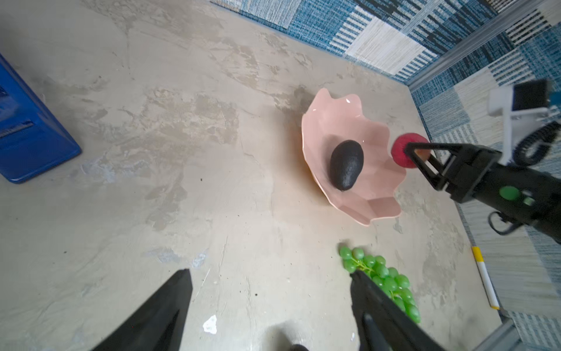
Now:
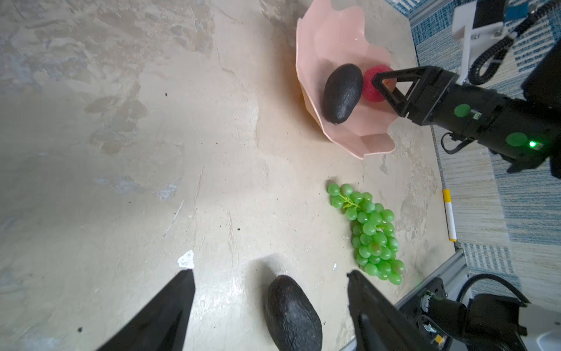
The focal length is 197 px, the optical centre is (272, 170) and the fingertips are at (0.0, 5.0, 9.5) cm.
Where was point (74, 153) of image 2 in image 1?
[134, 232]
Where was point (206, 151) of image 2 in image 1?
[230, 223]
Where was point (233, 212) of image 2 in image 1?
[251, 278]
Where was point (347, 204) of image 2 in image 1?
[360, 268]
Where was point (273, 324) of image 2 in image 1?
out of view
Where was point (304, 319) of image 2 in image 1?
out of view
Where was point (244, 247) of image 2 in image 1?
[261, 312]
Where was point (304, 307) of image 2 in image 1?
out of view
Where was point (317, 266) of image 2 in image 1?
[334, 335]
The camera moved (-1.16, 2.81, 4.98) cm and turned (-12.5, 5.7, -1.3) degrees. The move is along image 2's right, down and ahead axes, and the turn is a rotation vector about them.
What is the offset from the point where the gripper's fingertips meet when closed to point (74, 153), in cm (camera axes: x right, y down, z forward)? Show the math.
Match in image 1: (134, 232)
Lens distortion: small
Corrected for the turn = (134, 232) rotated by (12.5, -5.7, 1.3) degrees = (109, 187)
Parallax in x = 109 - 74 = 35 px
Pixels from centre = 109 - 272 = -163 px
Depth = (focal length · move right - pixels from centre · move ahead) / parallax = (197 · (-1.16) - (-163) · 4.98) / 35 = (-228.52 - (-811.74)) / 35 = 583.22 / 35 = 16.7 cm
Right of the camera ≈ -16.9 cm
Down from the camera ≈ -1.3 cm
From the fingertips = (right, down, depth) - fingertips = (-16.9, -1.3, 16.7) - (0.0, 5.0, 9.5) = (-16.9, -6.3, 7.2) cm
Between the fingers? no
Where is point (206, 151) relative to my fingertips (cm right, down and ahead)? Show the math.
Match in image 1: (230, 223)
Lens distortion: small, but non-square pixels can throw off triangulation
Depth ≈ 23.0 cm
Right of the camera = (x - centre x) · depth / focal length = (206 - 272) · 23.0 / 197 = -7.7 cm
Down from the camera = (y - centre y) · depth / focal length = (151 - 170) · 23.0 / 197 = -2.2 cm
From the fingertips = (right, down, depth) - fingertips = (-7.7, -2.2, 23.0) - (0.0, 5.0, 9.5) = (-7.7, -7.2, 13.5) cm
Between the fingers? no
